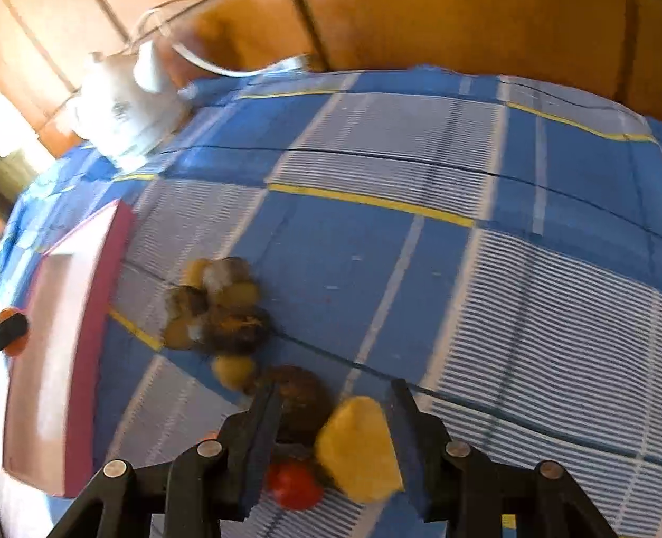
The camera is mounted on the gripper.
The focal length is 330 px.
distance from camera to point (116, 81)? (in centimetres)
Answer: 31.1 centimetres
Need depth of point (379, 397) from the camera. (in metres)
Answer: 0.154 metres
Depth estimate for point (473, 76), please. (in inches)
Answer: 11.0 inches
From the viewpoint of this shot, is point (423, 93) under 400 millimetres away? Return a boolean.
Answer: True
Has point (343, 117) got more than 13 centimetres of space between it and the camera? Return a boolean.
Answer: True
